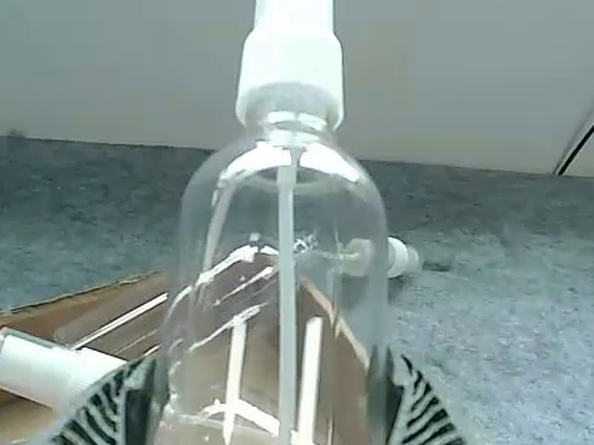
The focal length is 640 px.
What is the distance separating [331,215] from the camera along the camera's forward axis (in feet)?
0.41

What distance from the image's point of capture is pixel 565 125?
0.50m

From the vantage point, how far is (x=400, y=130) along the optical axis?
47.1cm

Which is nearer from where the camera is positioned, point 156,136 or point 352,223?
point 352,223

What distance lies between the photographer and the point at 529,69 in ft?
1.53

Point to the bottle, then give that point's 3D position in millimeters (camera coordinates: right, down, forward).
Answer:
(279, 247), at (-3, 5, 122)

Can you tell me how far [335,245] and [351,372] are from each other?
2.4cm

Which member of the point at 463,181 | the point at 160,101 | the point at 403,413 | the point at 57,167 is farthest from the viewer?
the point at 463,181

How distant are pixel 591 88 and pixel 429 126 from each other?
125mm

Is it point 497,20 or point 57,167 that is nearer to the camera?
point 57,167

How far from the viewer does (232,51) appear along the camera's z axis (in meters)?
0.41

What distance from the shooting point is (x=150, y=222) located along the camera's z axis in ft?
1.16

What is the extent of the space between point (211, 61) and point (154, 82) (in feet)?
0.13

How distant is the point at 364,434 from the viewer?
114 mm

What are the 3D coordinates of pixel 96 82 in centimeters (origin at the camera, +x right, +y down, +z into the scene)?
(-12.6, -8.8, 40.1)

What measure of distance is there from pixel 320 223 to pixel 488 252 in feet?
0.98

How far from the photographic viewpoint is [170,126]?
1.405ft

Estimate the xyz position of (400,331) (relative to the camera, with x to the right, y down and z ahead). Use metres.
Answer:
(0.052, 0.054, 0.319)
